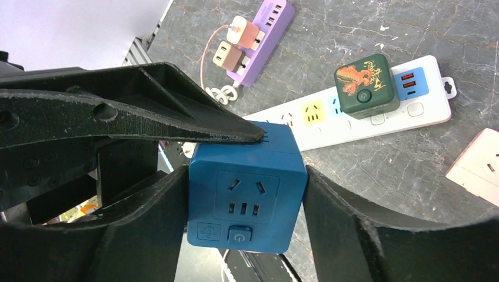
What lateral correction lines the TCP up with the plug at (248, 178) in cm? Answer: 0.2 cm right or so.
